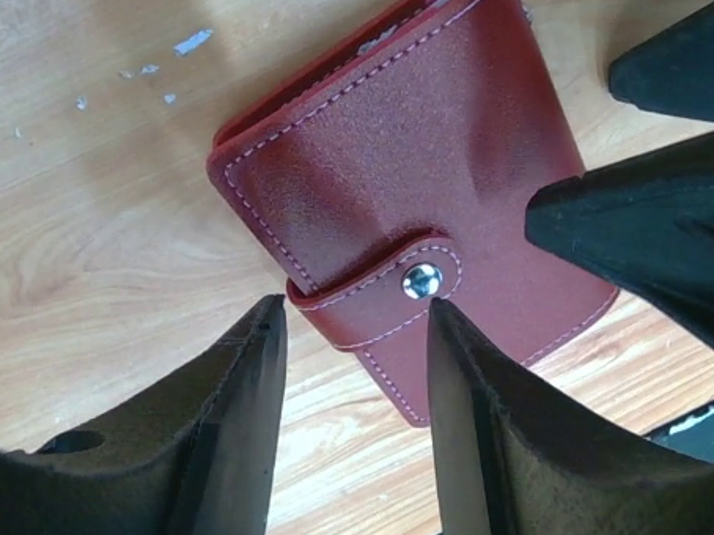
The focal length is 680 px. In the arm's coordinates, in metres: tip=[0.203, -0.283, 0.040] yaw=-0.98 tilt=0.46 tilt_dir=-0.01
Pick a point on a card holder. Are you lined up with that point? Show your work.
Card holder: pixel (379, 170)
Going straight down, the gripper lands at: (343, 284)
Error right in the picture ≈ 0.008 m
Error up in the picture ≈ 0.027 m
Picture right, in the arm's axes = (cos(yaw), sin(yaw)) = (cos(-0.98), sin(-0.98)) = (0.557, -0.830)
Picture up, in the arm's axes = (-sin(yaw), cos(yaw)) = (0.830, 0.557)
Move = error right × picture right + error up × picture up = 0.008 × (0.557, -0.830) + 0.027 × (0.830, 0.557) = (0.027, 0.008) m
New position = tip + move = (0.203, -0.283) + (0.027, 0.008) = (0.230, -0.275) m
Length of the move = √(0.027² + 0.008²) = 0.028 m
Lined up (within 0.02 m)? 0.028 ≥ 0.02, so no
